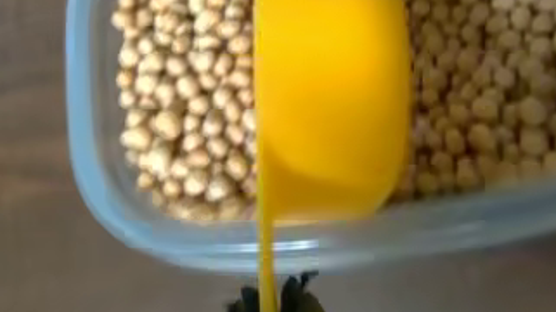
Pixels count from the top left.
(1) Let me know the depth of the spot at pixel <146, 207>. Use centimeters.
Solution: about 15.8 cm
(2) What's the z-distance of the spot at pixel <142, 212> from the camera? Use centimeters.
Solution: about 15.6 cm
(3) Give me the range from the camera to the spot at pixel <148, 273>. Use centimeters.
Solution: about 23.0 cm
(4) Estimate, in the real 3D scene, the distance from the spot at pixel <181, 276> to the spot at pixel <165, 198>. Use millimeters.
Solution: about 74 mm
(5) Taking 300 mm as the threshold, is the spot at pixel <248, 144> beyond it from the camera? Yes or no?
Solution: no
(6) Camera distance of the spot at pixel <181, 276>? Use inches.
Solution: about 8.9 in
